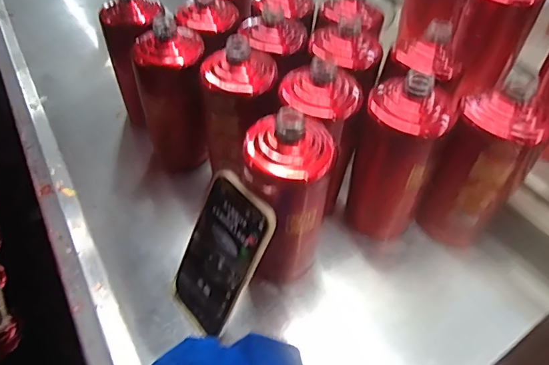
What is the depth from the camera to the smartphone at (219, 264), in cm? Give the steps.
Edge pixels: (252, 192), (198, 326)
Actual size parallel to the image plane ≈ 13.9 cm
Size in the image = √((252 - 198)² + (326 - 192)²) = 144 px
Focal length ≈ 430 px
Depth = focal length × actual size / size in the image = 430 × 13.9 / 144 = 41.5 cm
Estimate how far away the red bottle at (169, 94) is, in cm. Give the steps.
Edge pixels: (166, 13), (171, 173)
Actual size parallel to the image plane ≈ 20.6 cm
Size in the image = √((171 - 166)² + (173 - 13)²) = 160 px
Depth = focal length × actual size / size in the image = 430 × 20.6 / 160 = 55.4 cm
